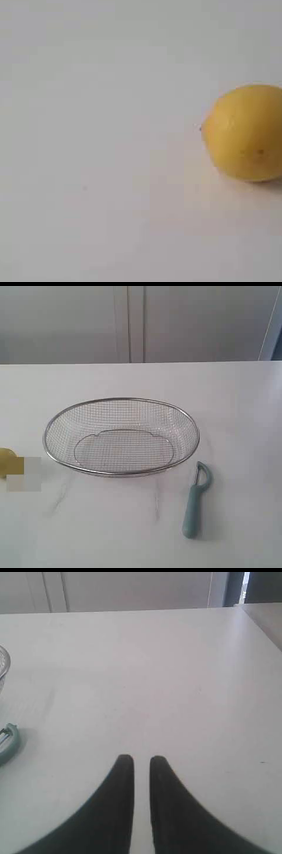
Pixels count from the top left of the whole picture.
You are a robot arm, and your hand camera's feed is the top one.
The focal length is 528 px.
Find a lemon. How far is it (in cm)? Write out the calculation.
Pixel: (257, 131)
Endpoints: (240, 86), (278, 179)
Apparent size = √((278 - 240)² + (179 - 86)²) = 100 px
Physical size ≈ 5.7 cm
Depth = focal length · physical size / apparent size = 528 · 5.7 / 100 = 30.1 cm
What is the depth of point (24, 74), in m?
0.420
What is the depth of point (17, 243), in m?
0.292
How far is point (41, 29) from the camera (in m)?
0.473
